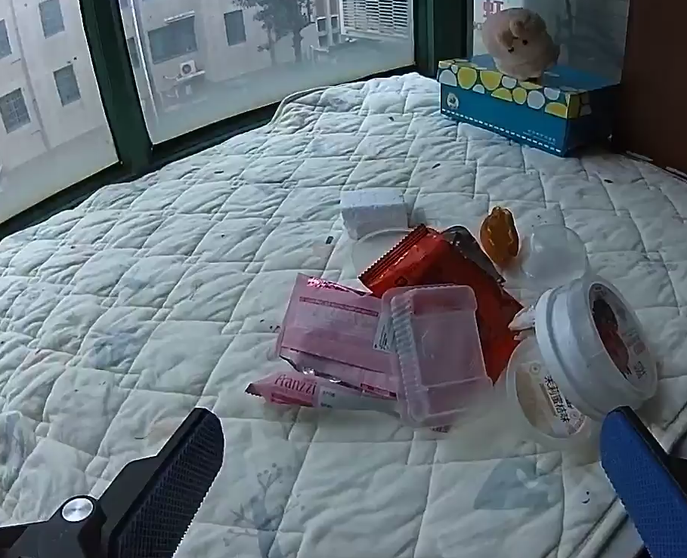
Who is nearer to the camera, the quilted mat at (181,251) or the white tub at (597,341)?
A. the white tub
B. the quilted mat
A
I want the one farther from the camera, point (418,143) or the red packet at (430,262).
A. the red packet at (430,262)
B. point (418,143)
B
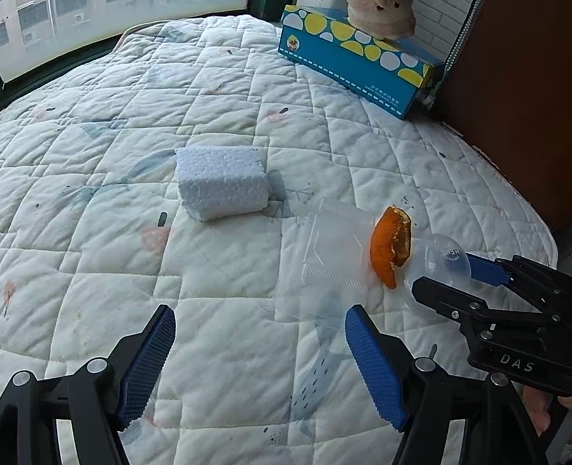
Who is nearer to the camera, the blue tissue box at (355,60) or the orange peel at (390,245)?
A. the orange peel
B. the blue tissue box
A
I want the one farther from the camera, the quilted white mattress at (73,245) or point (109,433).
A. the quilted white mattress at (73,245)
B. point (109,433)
A
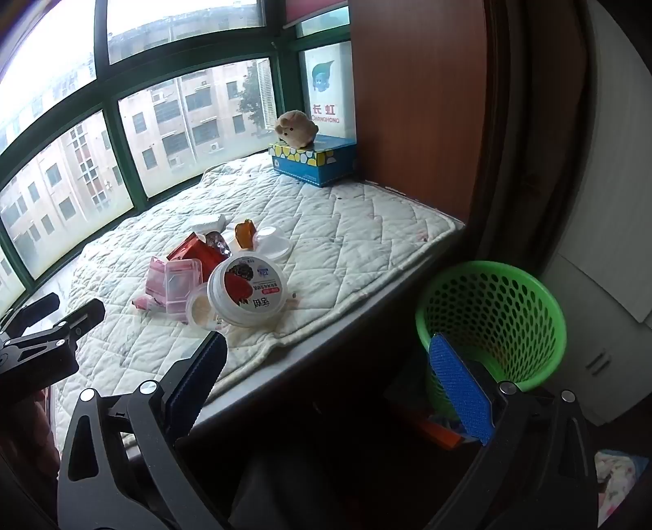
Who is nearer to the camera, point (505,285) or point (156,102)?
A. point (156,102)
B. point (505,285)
B
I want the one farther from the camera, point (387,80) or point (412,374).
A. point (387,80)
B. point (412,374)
B
